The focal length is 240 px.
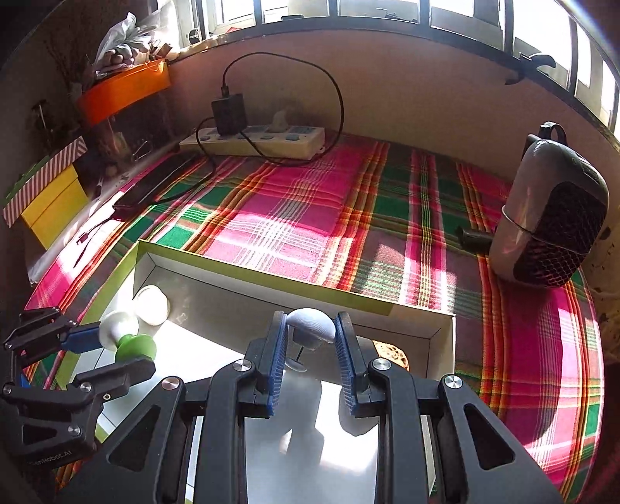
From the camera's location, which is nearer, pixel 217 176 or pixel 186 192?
pixel 186 192

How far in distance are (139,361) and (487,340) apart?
9.08 inches

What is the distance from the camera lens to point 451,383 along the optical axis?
6.3 cm

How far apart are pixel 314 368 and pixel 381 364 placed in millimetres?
65

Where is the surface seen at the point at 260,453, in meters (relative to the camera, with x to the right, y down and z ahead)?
(-0.027, 0.109, 0.100)

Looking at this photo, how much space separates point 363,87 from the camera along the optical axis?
29.7cm

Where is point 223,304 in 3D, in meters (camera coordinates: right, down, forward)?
(-0.061, 0.032, 0.163)

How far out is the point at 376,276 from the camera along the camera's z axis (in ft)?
0.581

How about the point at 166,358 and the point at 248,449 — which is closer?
the point at 248,449

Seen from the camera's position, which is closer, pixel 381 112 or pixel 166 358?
pixel 166 358

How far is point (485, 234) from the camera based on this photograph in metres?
0.189

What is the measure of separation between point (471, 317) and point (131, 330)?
24.0cm

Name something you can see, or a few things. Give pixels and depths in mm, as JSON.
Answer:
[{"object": "grey domed knob", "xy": [311, 325], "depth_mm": 106}]

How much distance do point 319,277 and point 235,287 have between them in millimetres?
63

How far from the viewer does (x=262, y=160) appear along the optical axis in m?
0.309

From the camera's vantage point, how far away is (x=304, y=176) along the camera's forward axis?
0.901ft

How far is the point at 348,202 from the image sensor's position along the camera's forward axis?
239 mm

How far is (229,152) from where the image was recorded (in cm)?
33.3
